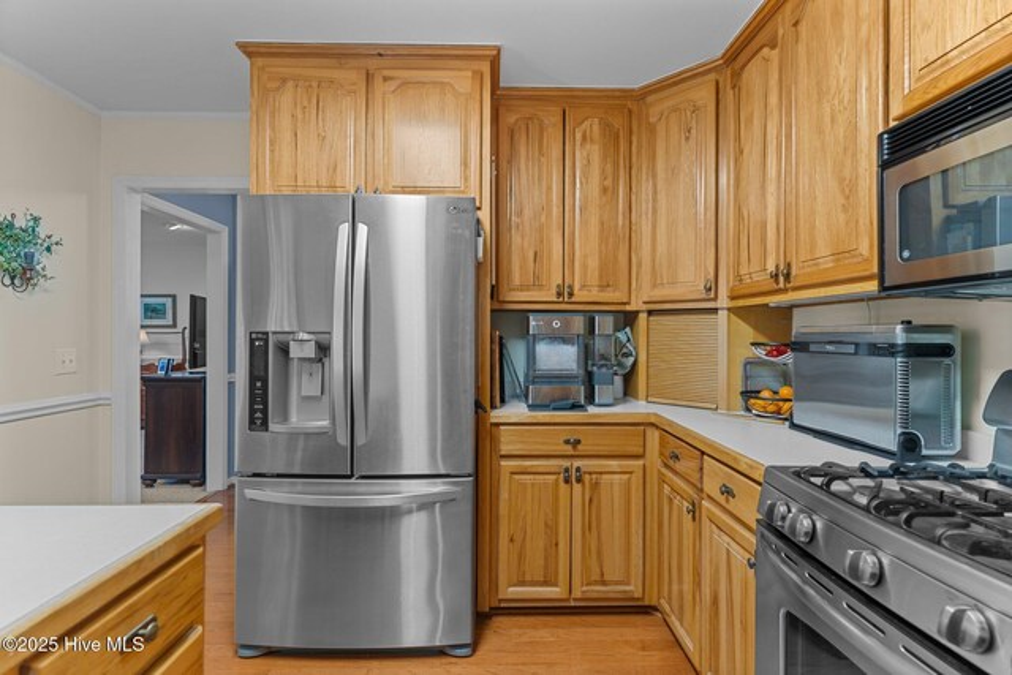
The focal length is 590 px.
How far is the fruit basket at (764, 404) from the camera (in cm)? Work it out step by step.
Edges: (744, 407), (793, 400)
Actual span ≈ 19.1 cm
Apparent span = √((793 − 744)² + (407 − 400)²) = 49 px
Depth = focal length × actual span / apparent span = 590 × 19.1 / 49 = 230.0 cm
